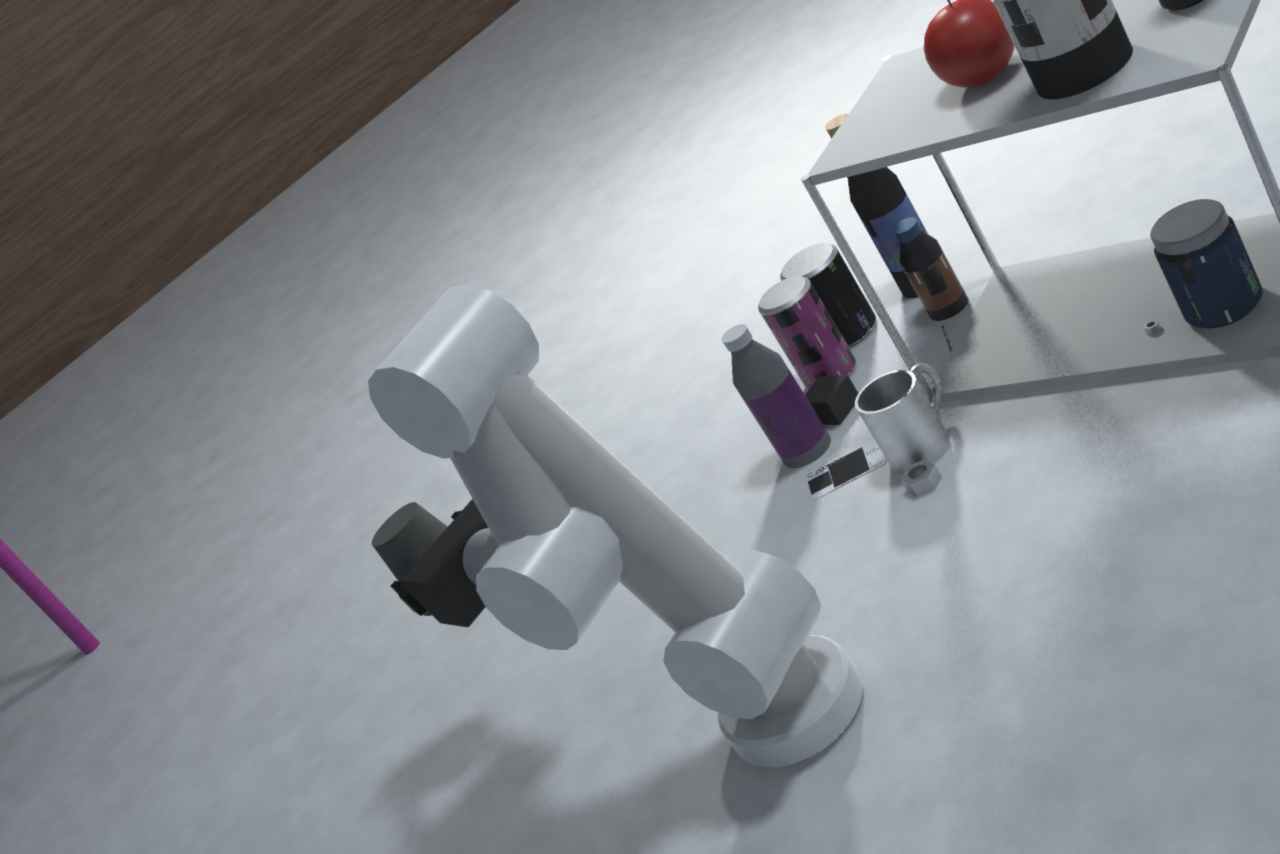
Find the distance between the card at pixel column 845, row 469 and the camera. (Unit: m)
1.66 meters, roughly.
Compute the depth of the bottle at pixel column 775, row 399 in camera coordinates. (Unit: m)
Depth: 1.67 meters.
How much is the distance from the card at pixel column 845, row 469 to the spot at pixel column 1245, row 224? (Unit: m)
I get 0.47 meters.
Would you say the jar at pixel column 1205, row 264 lies more than 0.66 meters from where the camera is? (yes/no)
Yes
What's the z-distance of the spot at pixel column 773, row 86 from the camera? (Unit: m)
About 2.70 meters from the camera.
